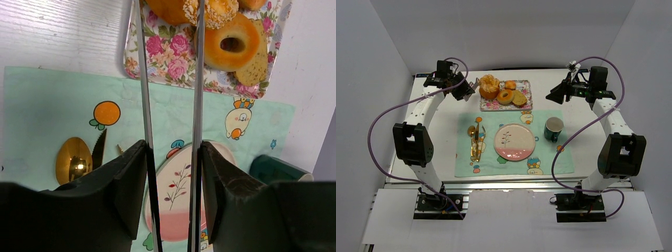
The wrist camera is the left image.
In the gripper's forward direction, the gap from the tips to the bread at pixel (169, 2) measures 6.7 inches.
